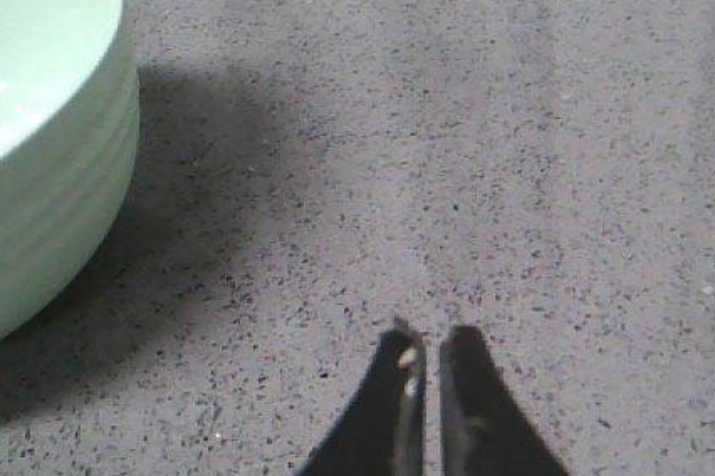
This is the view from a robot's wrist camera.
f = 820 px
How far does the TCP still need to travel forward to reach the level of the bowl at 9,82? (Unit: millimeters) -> 250 millimeters.
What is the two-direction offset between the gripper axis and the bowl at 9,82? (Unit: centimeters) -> 17.6 centimeters to the left, then 2.2 centimeters down.
